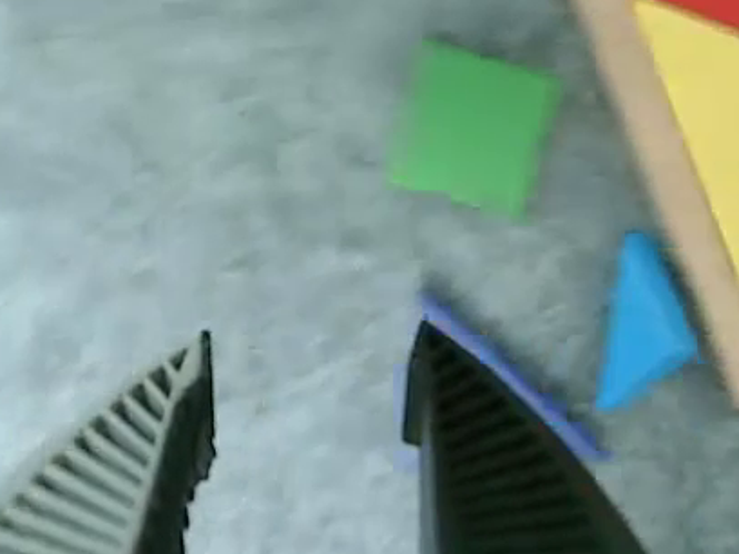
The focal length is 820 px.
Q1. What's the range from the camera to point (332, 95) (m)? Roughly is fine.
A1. ~0.21 m

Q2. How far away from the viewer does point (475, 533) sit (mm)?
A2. ~89 mm

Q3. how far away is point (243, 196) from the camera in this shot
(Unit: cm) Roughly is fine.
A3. ~22 cm

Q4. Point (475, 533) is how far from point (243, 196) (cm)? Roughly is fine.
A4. ~14 cm

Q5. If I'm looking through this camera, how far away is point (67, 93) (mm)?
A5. ~210 mm

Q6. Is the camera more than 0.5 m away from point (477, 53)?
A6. Nope

